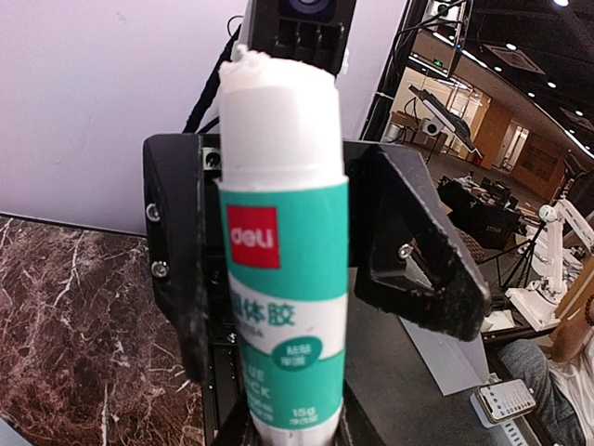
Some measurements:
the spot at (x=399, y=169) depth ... 110mm
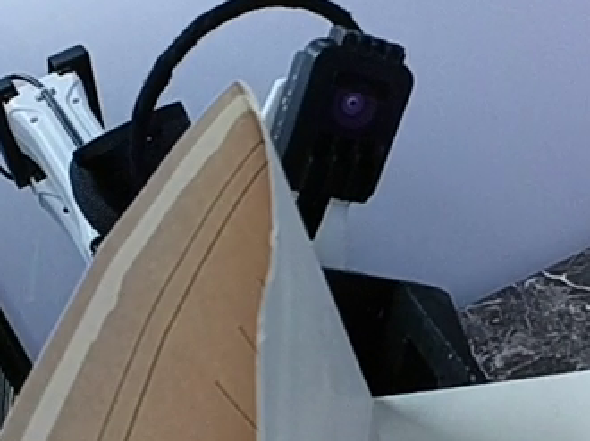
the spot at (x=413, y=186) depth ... 716mm
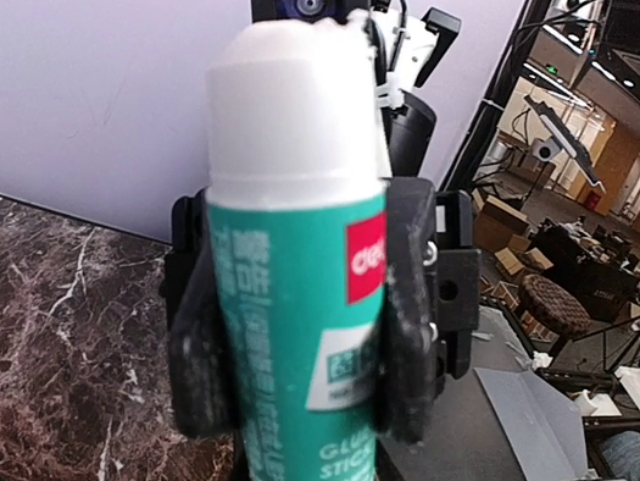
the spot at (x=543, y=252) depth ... 3202mm
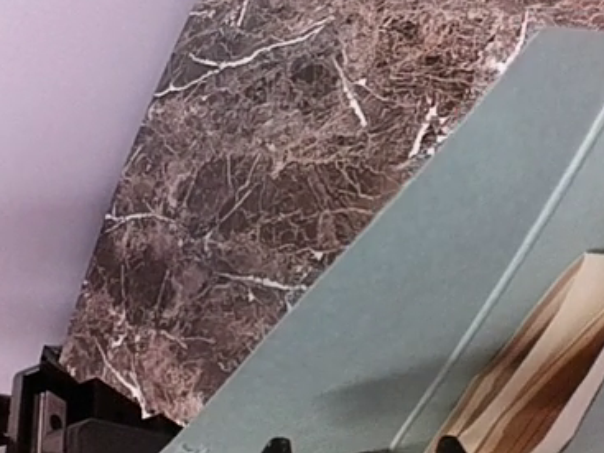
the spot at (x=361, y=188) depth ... 396mm
